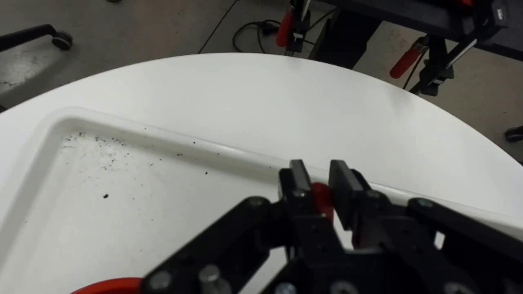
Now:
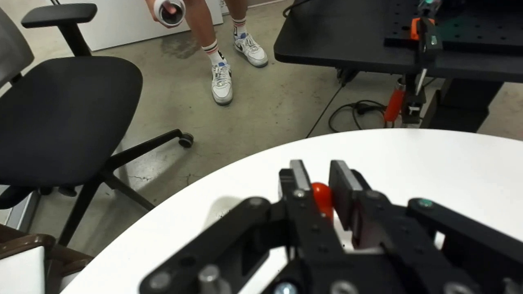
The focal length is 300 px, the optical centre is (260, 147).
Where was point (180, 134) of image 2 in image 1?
[53, 32]
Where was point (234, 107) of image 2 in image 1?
[126, 6]
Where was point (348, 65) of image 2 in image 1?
out of view
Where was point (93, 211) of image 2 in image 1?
out of view
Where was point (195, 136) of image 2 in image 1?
[74, 37]
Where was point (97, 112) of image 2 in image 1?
out of view
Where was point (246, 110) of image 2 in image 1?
[141, 12]
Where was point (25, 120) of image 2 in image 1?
out of view
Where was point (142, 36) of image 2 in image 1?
out of view
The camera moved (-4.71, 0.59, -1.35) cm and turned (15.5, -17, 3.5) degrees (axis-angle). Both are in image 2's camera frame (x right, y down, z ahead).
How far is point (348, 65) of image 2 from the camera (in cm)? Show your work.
Same point in image 1: out of view, so can't triangulate
Depth by eye ~ 43.2 cm
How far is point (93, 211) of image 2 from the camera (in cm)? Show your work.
Same point in image 1: out of view, so can't triangulate
Depth by eye ~ 128.3 cm
